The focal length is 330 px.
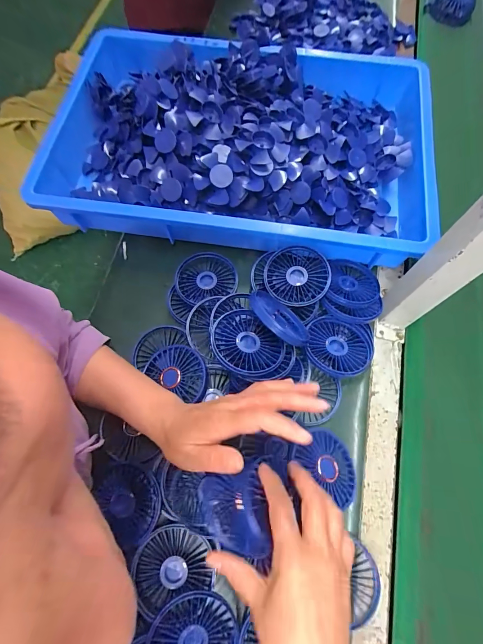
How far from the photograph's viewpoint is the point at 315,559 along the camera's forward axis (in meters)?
0.260

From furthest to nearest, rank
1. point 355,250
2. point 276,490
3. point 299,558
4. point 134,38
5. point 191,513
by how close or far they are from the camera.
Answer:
point 134,38
point 355,250
point 191,513
point 276,490
point 299,558

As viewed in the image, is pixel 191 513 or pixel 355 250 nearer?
pixel 191 513

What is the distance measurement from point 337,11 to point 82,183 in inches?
24.16

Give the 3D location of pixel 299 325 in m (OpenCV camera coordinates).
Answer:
(0.075, 0.004, 0.428)

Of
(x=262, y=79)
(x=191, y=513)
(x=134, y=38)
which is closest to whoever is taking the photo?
(x=191, y=513)

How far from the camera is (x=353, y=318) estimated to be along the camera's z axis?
1.422ft

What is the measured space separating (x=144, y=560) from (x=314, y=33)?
0.910 metres

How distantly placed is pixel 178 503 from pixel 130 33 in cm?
71.6

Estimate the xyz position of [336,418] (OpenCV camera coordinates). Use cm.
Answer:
(12.1, 12.4, 41.9)

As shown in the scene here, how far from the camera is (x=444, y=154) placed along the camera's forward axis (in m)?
1.114

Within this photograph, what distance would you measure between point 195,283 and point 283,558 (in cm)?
33.8

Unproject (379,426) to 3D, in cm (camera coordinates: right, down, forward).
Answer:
(17.6, 13.2, 41.7)

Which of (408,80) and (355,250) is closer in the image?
(355,250)

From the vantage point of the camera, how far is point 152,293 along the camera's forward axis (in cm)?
49.7

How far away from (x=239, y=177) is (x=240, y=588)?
0.440m

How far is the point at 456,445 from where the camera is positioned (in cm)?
46.0

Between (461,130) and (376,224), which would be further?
(461,130)

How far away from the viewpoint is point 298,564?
257 mm

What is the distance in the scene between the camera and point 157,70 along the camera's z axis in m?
0.493

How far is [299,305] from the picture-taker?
43.7 cm

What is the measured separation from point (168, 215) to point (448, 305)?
39.8cm

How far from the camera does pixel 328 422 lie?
1.371 feet
